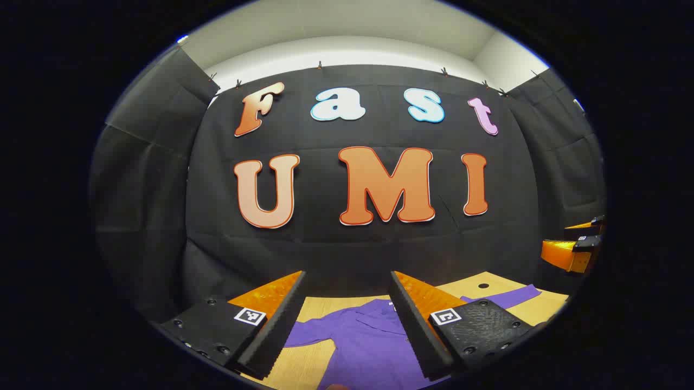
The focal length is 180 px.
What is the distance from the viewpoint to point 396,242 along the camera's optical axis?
0.667 metres

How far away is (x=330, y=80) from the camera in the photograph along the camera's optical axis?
70.5cm

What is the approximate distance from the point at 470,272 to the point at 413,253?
1.196 ft

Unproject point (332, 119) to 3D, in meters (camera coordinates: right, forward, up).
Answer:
(-0.067, 0.688, 0.395)

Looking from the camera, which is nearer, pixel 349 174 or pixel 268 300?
pixel 268 300

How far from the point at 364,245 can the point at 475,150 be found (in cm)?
75.3

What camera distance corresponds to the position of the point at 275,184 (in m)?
0.682

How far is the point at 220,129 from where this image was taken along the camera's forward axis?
2.374 feet

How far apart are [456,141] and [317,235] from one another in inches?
31.45

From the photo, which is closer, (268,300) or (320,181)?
(268,300)

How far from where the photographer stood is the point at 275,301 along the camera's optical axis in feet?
0.283

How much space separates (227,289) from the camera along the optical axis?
2.103 ft

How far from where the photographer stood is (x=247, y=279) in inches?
26.29

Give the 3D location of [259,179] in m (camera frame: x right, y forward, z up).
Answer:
(-0.379, 0.684, 0.097)

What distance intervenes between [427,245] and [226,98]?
1485mm

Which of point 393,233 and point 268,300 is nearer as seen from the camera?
point 268,300

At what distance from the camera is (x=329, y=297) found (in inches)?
26.60

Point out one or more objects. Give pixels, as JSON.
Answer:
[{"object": "purple shirt", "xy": [369, 346]}]
